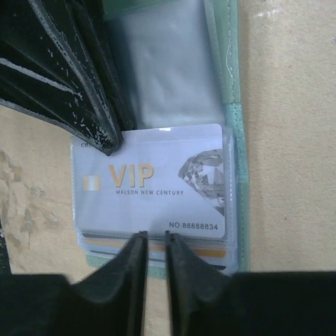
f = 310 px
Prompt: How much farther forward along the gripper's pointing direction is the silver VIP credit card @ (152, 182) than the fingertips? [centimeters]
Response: The silver VIP credit card @ (152, 182) is 2.8 cm ahead.

